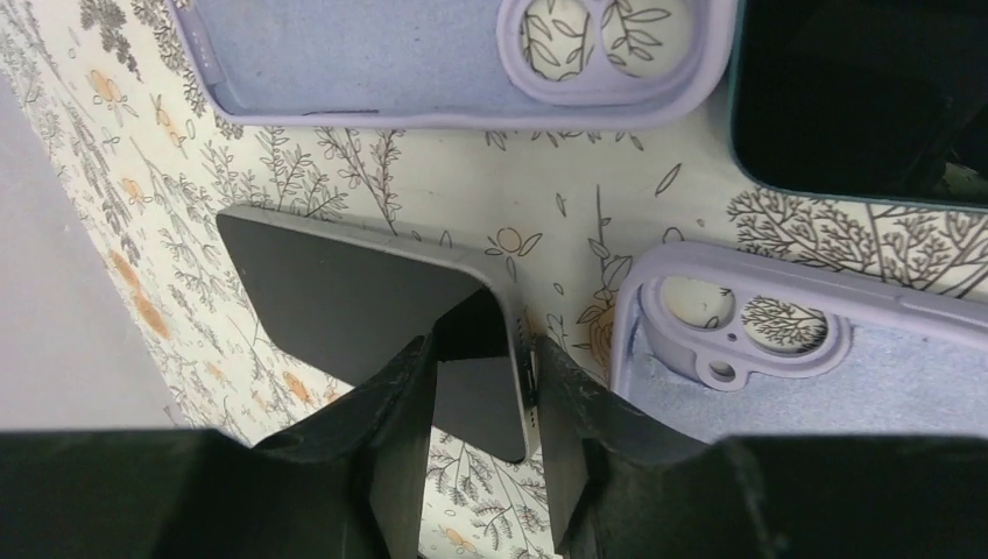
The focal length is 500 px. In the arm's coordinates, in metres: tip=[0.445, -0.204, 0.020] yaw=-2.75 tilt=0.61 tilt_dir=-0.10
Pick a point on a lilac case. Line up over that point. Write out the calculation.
Lilac case: at (307, 63)
Spot straight below the gripper: (489, 347)
Offset right in the picture ~ -0.060 m
Offset up in the picture ~ 0.073 m
Picture right, in the arm's axes = (cos(yaw), sin(yaw)) = (cos(-2.75), sin(-2.75)) = (-0.924, -0.382)
Picture up, in the arm's axes = (-sin(yaw), cos(yaw)) = (0.382, -0.924)
Move = offset right * picture right + offset up * picture up = -0.060 * (-0.924, -0.382) + 0.073 * (0.382, -0.924) = (0.083, -0.045) m
New position = tip + move = (0.445, -0.204) + (0.083, -0.045) = (0.528, -0.249) m
Distance to move = sqrt(0.083**2 + (-0.045)**2) = 0.094 m
Lined up before the move (within 0.02 m)? 0.094 >= 0.02, so no
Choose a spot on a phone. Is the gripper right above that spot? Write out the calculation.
Phone: at (351, 288)
Spot straight below the gripper: (489, 347)
Offset right in the picture ~ -0.056 m
Offset up in the picture ~ 0.001 m
Picture right, in the arm's axes = (cos(yaw), sin(yaw)) = (cos(-2.75), sin(-2.75)) = (-0.924, -0.382)
Picture up, in the arm's axes = (-sin(yaw), cos(yaw)) = (0.382, -0.924)
Move = offset right * picture right + offset up * picture up = -0.056 * (-0.924, -0.382) + 0.001 * (0.382, -0.924) = (0.052, 0.020) m
New position = tip + move = (0.445, -0.204) + (0.052, 0.020) = (0.497, -0.184) m
Distance to move = sqrt(0.052**2 + 0.020**2) = 0.056 m
Lined up (within 0.02 m)? 0.056 >= 0.02, so no
